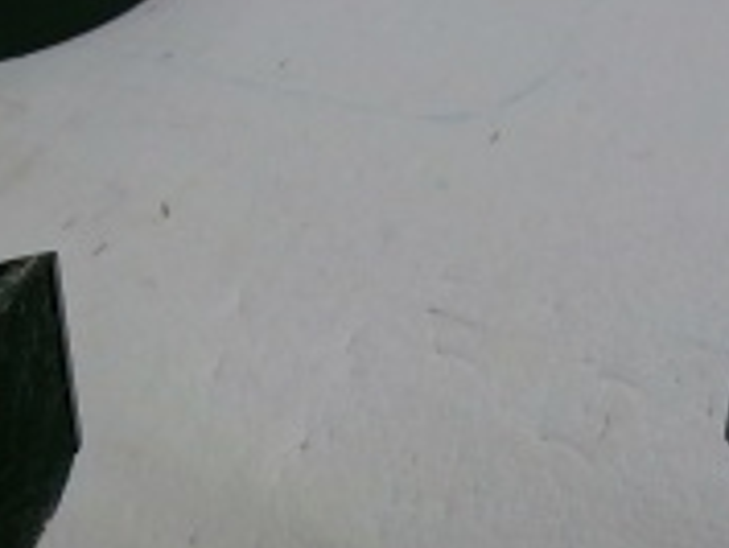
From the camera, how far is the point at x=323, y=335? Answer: Around 7.5in
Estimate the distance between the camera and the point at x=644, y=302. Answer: Around 7.6in
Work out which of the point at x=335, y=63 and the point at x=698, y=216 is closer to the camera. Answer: The point at x=698, y=216
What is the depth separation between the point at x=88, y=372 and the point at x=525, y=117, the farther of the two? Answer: Around 2.2in
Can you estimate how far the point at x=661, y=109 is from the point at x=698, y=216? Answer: Around 1.7in
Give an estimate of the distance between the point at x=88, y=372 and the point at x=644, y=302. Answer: Around 4.7in
